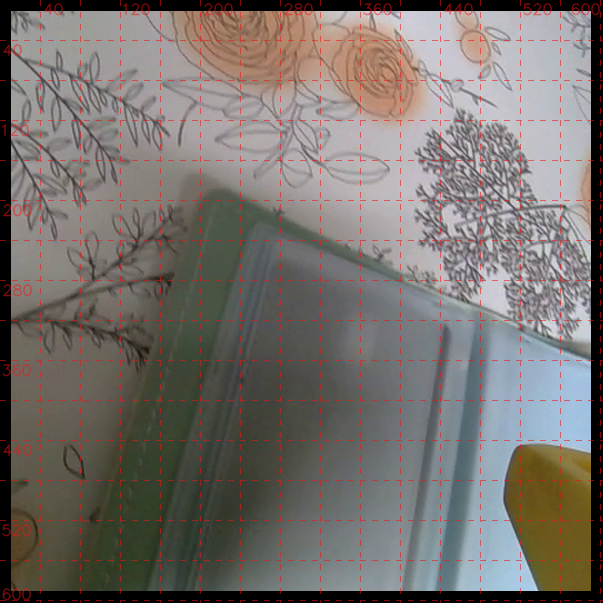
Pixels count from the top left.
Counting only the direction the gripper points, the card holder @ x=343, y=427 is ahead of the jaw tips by 22 millimeters.
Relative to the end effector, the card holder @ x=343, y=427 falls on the right.
